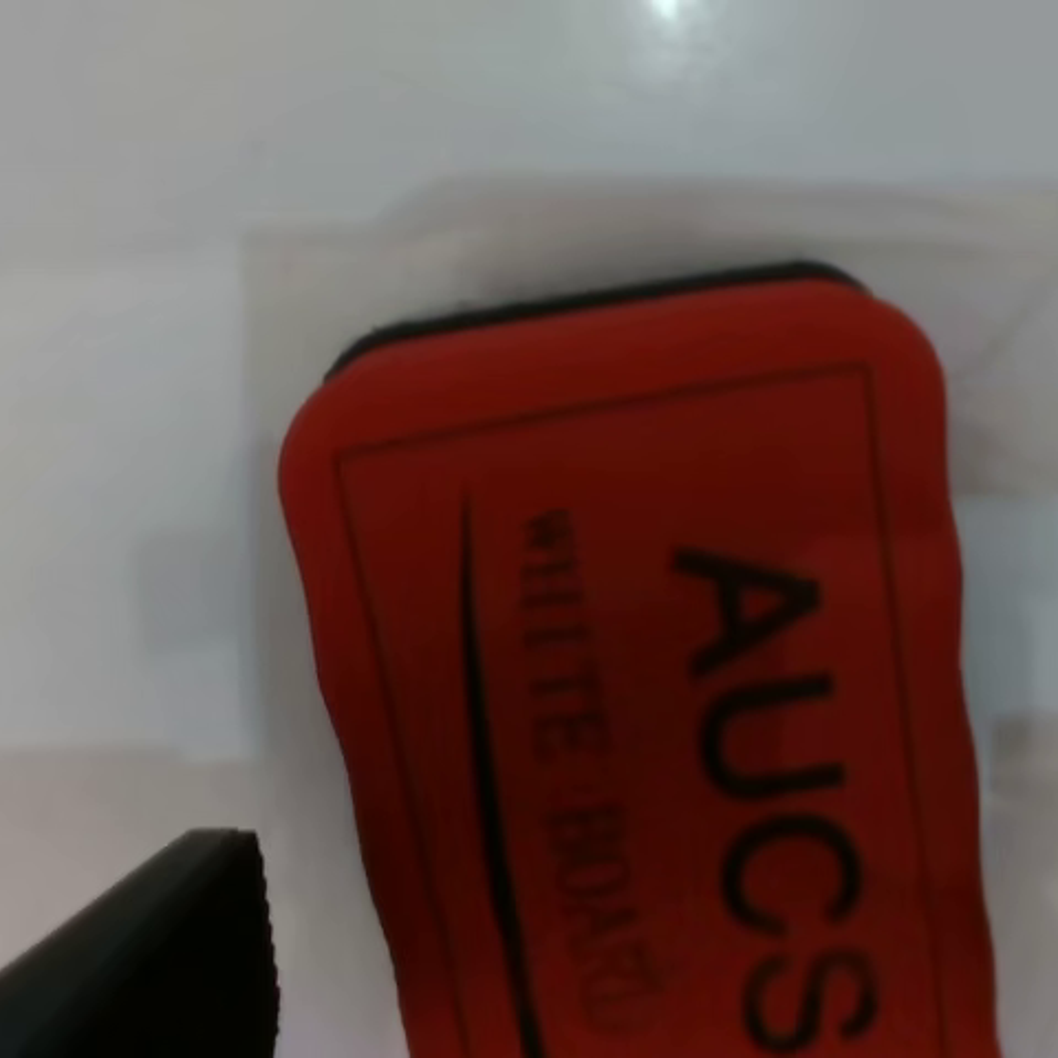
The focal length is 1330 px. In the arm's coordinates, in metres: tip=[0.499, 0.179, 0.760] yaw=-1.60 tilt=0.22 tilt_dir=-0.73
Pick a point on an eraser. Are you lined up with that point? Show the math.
Eraser: at (640, 686)
Where the gripper would land: (710, 863)
Error right in the picture ≈ -0.007 m
Error up in the picture ≈ 0.022 m
Picture right, in the arm's axes = (cos(yaw), sin(yaw)) = (cos(-1.60), sin(-1.60)) = (-0.029, -1.000)
Picture up, in the arm's axes = (-sin(yaw), cos(yaw)) = (1.000, -0.029)
Move = error right × picture right + error up × picture up = -0.007 × (-0.029, -1.000) + 0.022 × (1.000, -0.029) = (0.022, 0.006) m
Goal = tip + move = (0.499, 0.179) + (0.022, 0.006) = (0.521, 0.185) m
Length of the move = √(0.022² + 0.006²) = 0.023 m
Lined up (within 0.02 m)? 0.023 ≥ 0.02, so no
